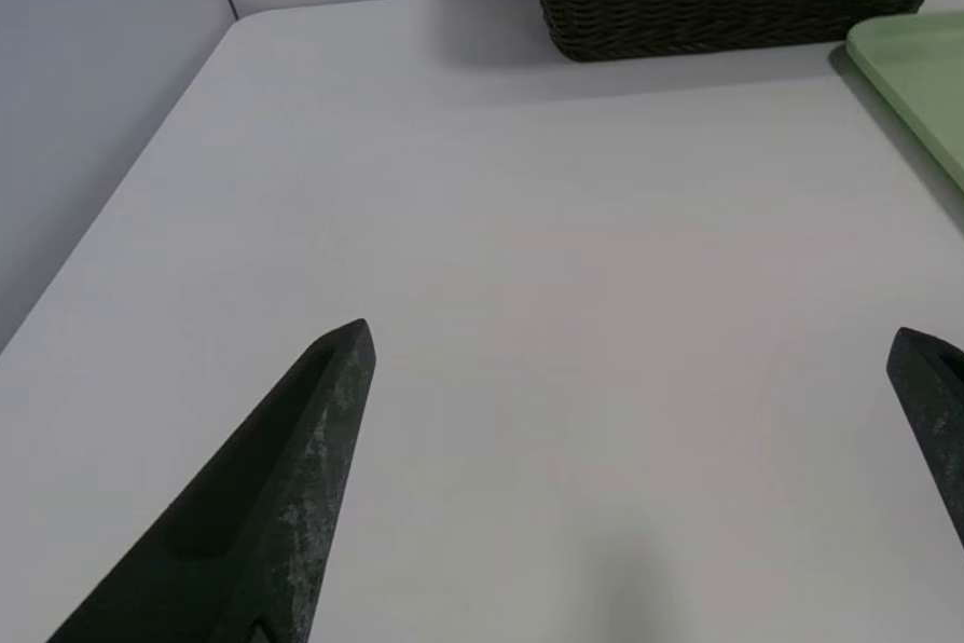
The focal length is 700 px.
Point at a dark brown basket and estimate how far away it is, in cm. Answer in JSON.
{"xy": [621, 14], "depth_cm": 41.7}
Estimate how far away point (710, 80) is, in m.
0.42
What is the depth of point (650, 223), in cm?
32.2
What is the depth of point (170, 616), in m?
0.07
